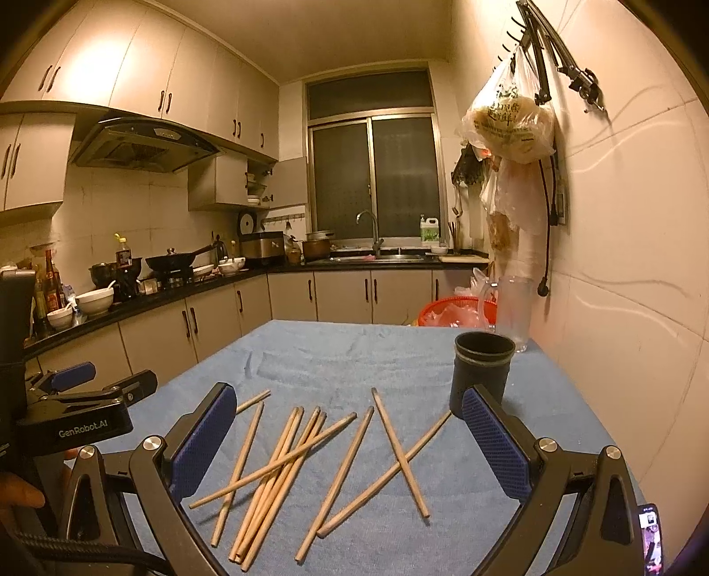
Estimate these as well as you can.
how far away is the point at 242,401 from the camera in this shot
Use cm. Around 36.5 cm.
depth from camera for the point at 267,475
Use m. Around 0.225 m.
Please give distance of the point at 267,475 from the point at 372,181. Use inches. Around 86.8 in.
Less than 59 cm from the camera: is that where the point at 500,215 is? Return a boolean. False
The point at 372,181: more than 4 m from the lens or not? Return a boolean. False
